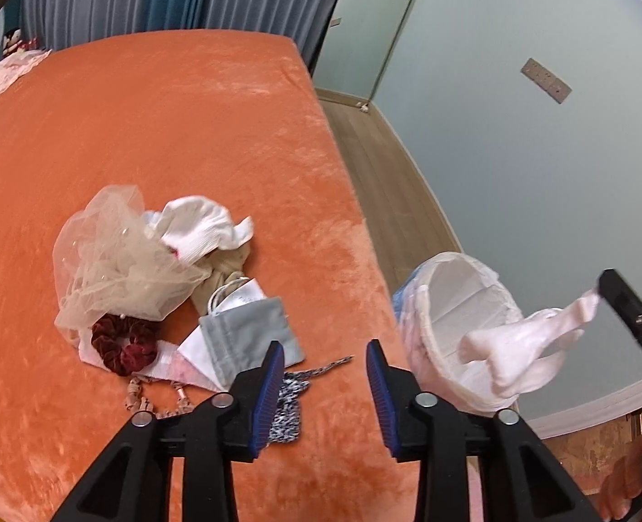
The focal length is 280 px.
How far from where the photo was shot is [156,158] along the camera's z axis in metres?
0.39

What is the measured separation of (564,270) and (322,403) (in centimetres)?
97.9

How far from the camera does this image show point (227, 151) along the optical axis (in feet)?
1.45

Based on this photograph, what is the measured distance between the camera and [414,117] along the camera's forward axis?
4.828ft

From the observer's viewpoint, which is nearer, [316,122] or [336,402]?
[336,402]

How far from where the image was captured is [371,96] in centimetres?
188.6

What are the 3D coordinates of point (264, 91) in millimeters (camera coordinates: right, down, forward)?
(-145, -436, 614)

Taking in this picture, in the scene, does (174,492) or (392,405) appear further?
(174,492)

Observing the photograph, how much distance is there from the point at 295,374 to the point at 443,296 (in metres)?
0.35

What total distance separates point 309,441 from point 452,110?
151.1 cm

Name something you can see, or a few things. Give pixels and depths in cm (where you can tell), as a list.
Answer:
- white-lined trash bin (440, 306): 52.3 cm
- orange bed (164, 138): 42.1 cm
- leopard-print scrunchie (288, 399): 25.1 cm
- white sock (518, 342)
- beaded string (159, 395)
- white paper packet (200, 356): 23.4 cm

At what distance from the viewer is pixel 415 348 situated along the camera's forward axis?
1.138ft

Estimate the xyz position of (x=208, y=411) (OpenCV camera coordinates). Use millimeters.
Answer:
(-33, 44, 69)

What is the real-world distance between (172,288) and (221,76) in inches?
26.90

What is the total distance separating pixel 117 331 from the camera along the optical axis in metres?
0.22

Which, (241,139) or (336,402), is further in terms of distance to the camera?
(241,139)

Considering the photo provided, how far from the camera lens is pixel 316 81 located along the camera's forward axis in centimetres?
175.6

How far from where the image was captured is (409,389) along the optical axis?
8.3 cm
